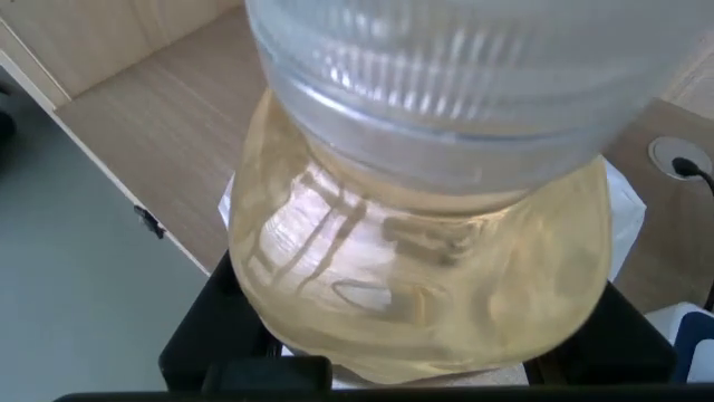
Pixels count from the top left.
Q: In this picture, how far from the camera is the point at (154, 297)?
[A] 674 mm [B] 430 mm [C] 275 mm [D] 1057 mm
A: [D] 1057 mm
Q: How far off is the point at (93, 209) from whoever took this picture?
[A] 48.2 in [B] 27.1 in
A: [A] 48.2 in
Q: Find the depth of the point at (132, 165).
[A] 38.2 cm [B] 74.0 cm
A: [A] 38.2 cm
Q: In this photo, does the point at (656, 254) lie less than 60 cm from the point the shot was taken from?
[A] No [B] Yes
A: [B] Yes
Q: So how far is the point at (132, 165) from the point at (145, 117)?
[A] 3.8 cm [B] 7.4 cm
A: [B] 7.4 cm
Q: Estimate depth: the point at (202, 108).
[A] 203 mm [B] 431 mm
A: [B] 431 mm
